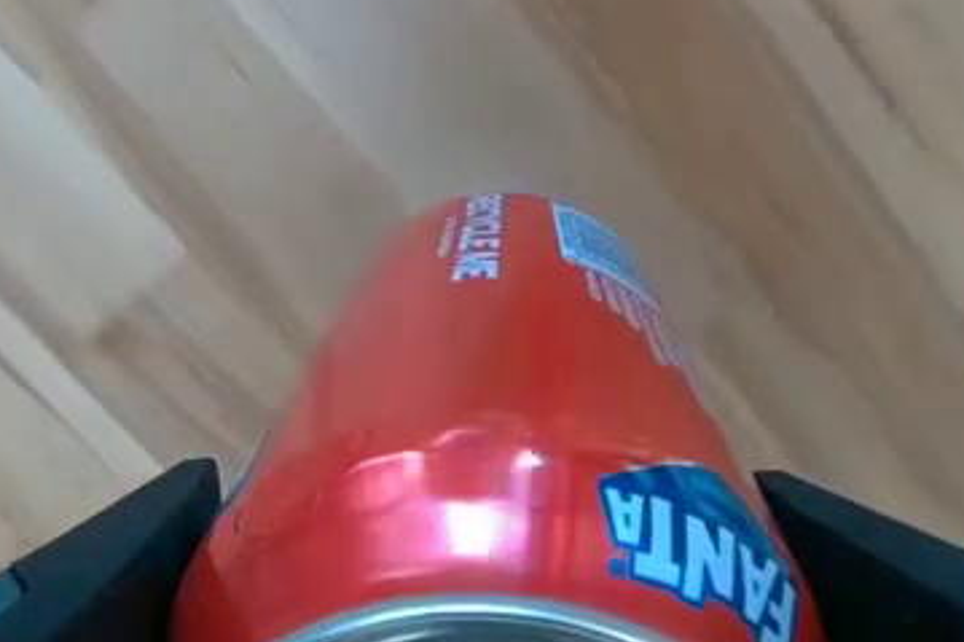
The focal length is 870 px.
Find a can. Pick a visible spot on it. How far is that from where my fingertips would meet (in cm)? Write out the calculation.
Where the fingertips would meet: pixel (503, 506), depth ≈ 10.9 cm
Can: pixel (514, 597), depth ≈ 6.4 cm
Forward = object depth - fingertip depth = 6.4 - 10.9 = -4.5 cm
Right of the fingertips ≈ -0.3 cm
Down from the fingertips ≈ -0.1 cm
Distance = √(forward² + right² + down²) = √((-4.5)² + (-0.3)² + (-0.1)²) = 4.5 cm
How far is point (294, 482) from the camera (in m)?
0.076
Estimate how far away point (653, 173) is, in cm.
18.4
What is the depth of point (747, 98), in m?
0.178
